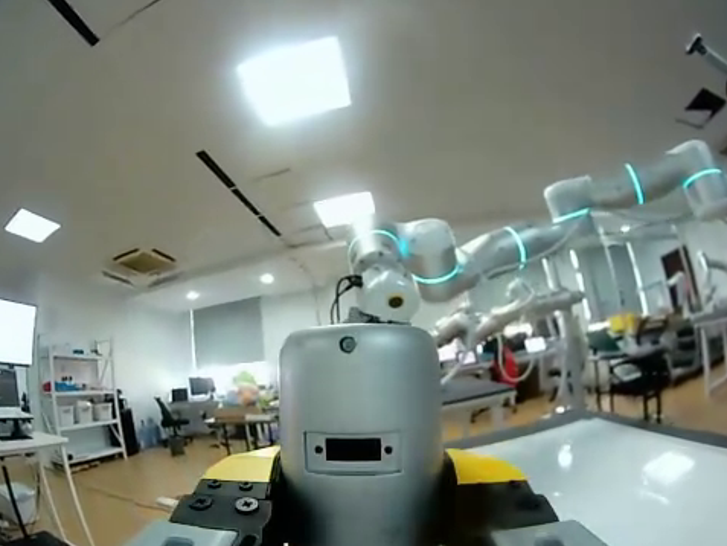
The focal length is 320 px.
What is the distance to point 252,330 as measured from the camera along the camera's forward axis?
495.7cm

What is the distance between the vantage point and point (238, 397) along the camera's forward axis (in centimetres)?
194.9

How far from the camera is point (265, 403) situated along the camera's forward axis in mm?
2064

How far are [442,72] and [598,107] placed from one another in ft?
4.811

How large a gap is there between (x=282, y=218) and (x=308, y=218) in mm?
291

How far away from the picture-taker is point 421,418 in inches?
3.03

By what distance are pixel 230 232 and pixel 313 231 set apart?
0.982 m

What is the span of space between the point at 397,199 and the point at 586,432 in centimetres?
315.6

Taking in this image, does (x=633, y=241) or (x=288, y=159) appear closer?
(x=288, y=159)

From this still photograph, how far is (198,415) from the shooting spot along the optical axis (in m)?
4.336

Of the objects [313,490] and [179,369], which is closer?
[313,490]

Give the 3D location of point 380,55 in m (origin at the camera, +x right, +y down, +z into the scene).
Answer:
(0.093, -1.343, 1.655)

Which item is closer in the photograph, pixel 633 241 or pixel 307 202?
pixel 307 202

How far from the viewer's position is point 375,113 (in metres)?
2.156

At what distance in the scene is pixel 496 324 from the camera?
1.564 metres

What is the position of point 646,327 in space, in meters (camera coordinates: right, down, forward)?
(2.879, 0.435, 2.306)

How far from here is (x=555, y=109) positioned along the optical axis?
207.7cm
